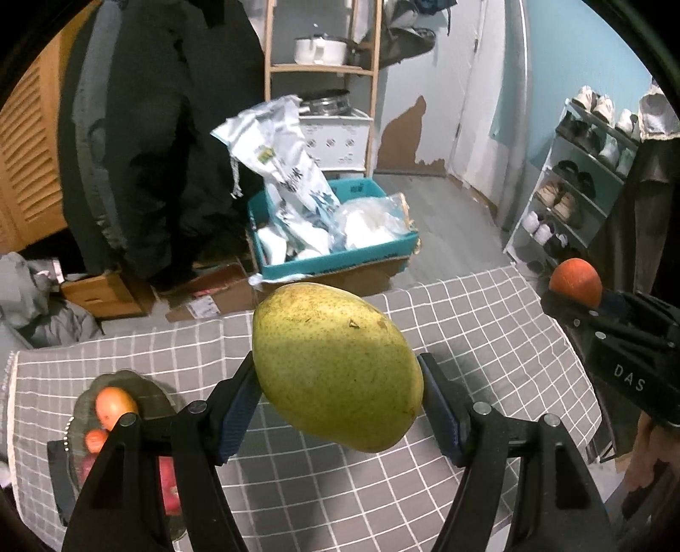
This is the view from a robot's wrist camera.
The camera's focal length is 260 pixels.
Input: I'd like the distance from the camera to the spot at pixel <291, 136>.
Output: 0.500 m.
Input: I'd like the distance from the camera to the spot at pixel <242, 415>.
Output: 0.077 m.
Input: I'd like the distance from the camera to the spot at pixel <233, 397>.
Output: 0.075 m.
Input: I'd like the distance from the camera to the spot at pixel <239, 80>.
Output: 0.431 m.
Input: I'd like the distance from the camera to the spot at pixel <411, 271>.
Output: 1.014 m.
